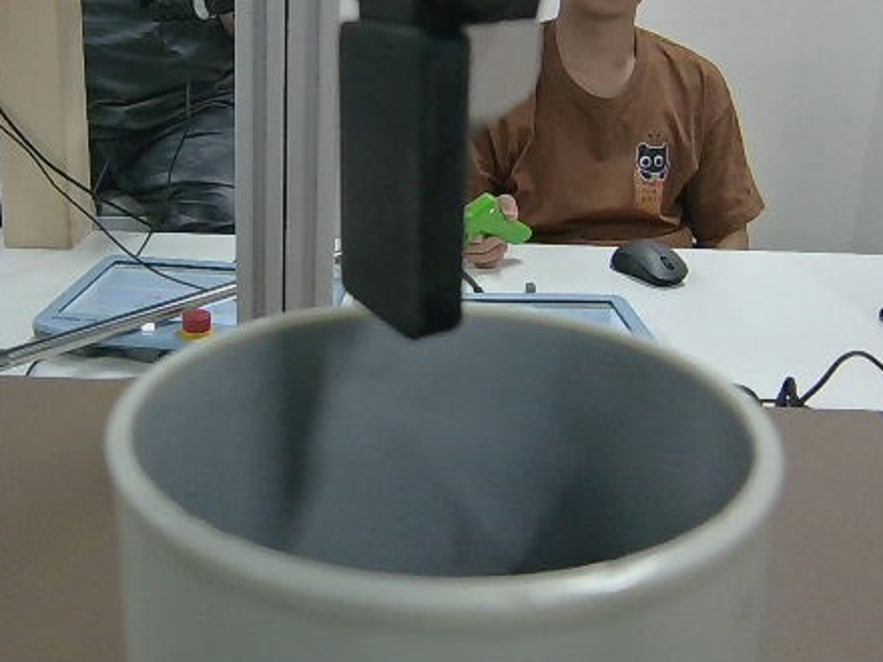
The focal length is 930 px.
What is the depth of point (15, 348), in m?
0.867
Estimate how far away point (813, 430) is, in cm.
59.5
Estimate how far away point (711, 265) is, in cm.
124.4
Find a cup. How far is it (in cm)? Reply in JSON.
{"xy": [518, 498], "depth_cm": 15.7}
